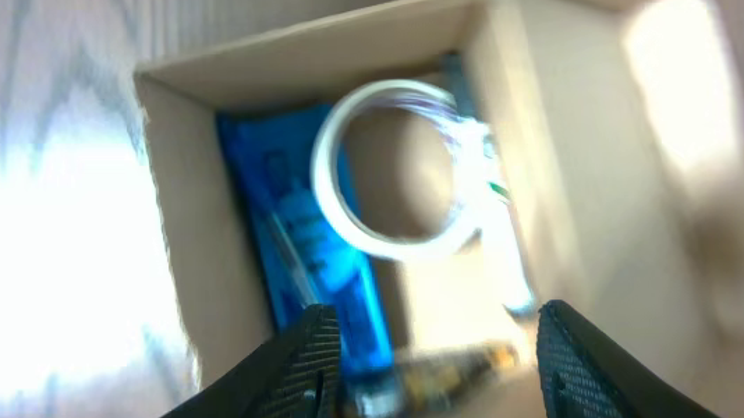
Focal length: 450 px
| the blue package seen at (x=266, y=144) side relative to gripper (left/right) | Left |
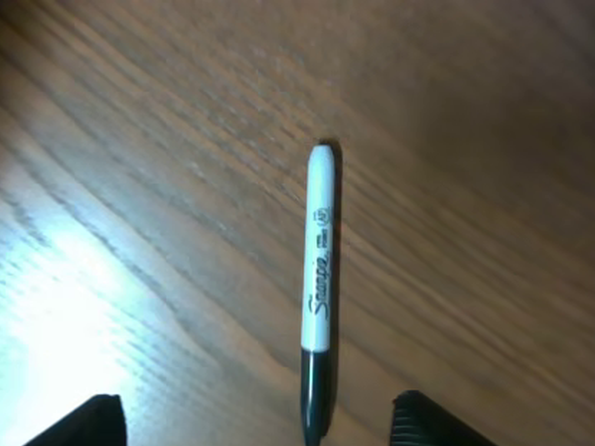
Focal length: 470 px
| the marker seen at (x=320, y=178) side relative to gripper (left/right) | Right |
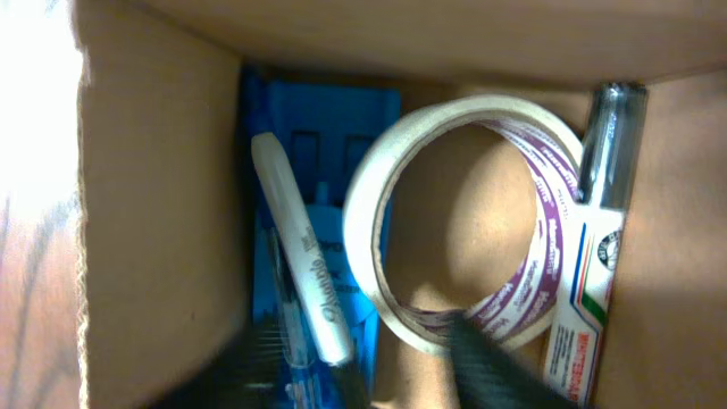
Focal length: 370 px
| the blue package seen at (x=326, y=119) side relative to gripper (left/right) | Left |
